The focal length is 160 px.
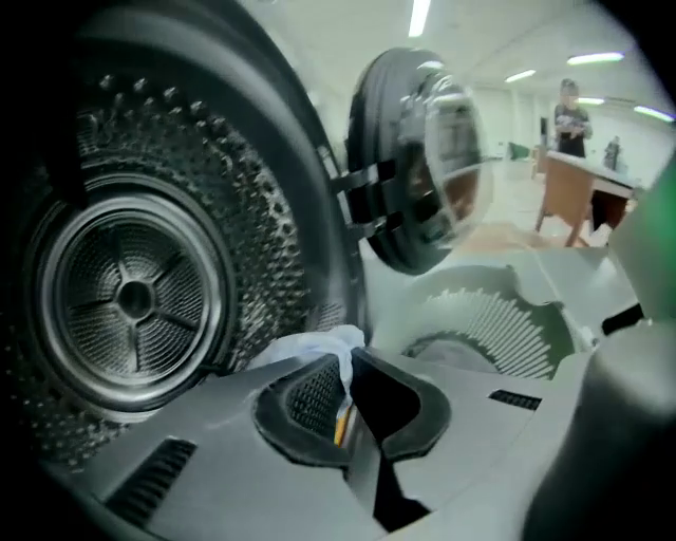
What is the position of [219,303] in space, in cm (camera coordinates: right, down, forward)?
(-37.7, 10.4, 41.1)

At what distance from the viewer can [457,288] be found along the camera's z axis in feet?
1.002

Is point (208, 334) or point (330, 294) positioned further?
point (208, 334)

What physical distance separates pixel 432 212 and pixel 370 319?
0.653 ft

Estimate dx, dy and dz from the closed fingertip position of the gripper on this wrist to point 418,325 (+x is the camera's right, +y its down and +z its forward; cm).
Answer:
(18.1, 8.7, 25.5)

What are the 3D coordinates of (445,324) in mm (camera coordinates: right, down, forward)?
(281, 152, 384)

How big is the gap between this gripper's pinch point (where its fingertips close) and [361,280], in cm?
15.5

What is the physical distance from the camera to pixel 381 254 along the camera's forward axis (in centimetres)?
25.6

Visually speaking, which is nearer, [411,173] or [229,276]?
[411,173]

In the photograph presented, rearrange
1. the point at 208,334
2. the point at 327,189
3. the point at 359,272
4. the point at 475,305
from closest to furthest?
1. the point at 327,189
2. the point at 359,272
3. the point at 475,305
4. the point at 208,334

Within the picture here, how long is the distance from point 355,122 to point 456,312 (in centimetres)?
43.7

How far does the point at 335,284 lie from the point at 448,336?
1.346 ft

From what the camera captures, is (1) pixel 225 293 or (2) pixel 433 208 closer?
(2) pixel 433 208

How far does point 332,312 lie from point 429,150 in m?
0.254

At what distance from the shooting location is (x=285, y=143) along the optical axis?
0.392ft

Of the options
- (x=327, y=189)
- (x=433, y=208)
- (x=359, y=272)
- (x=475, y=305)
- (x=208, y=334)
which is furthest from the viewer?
(x=208, y=334)

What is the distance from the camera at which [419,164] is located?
6.51 inches

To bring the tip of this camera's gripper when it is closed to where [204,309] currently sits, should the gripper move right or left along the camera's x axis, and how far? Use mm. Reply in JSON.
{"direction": "left", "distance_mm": 428}

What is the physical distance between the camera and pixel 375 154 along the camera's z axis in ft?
0.514

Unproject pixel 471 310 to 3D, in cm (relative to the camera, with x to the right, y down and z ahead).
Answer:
(31.4, 9.9, 32.3)

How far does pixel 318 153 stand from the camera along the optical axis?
14.6 cm

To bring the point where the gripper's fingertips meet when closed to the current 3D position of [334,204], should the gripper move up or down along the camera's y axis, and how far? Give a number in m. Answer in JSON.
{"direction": "up", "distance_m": 0.131}

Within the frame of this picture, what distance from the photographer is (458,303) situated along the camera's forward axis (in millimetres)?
328

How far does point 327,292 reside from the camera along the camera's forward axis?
0.785ft

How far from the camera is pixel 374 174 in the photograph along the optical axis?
17.7 centimetres

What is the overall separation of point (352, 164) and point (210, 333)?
1.823ft
